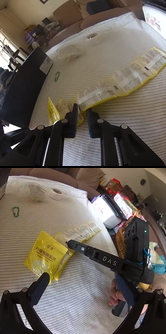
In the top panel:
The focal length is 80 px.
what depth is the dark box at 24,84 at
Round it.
About 23 cm.

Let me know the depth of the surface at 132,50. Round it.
About 16 cm.

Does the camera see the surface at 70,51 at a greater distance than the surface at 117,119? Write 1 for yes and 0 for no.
1

